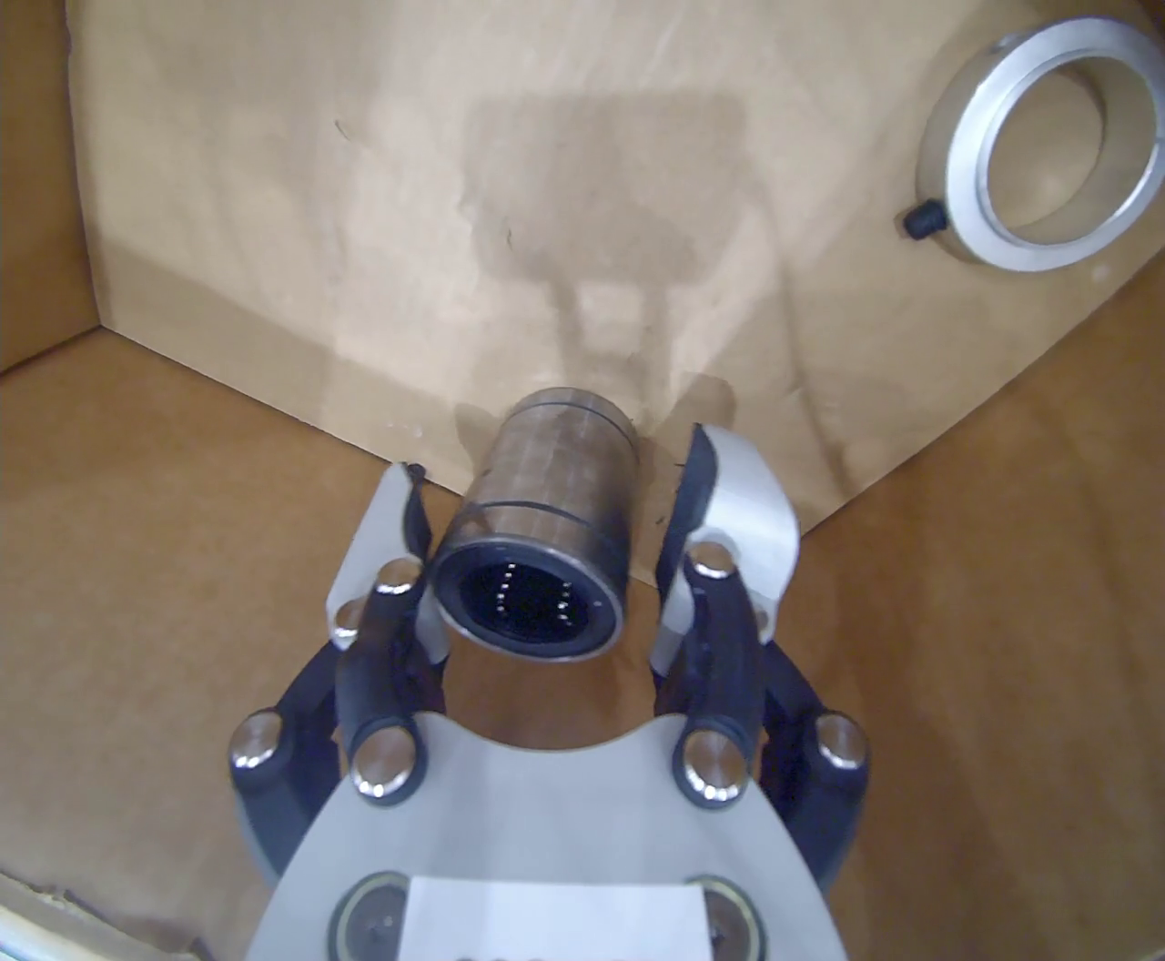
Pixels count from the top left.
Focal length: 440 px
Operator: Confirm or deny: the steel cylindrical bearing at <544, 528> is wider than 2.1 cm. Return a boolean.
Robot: True
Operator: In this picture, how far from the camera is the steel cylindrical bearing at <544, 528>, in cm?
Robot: 9.7 cm.
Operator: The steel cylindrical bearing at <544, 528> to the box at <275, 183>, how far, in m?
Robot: 0.124 m.
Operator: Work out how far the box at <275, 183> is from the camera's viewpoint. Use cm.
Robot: 11.8 cm.
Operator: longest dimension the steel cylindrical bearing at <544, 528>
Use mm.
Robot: 81 mm.
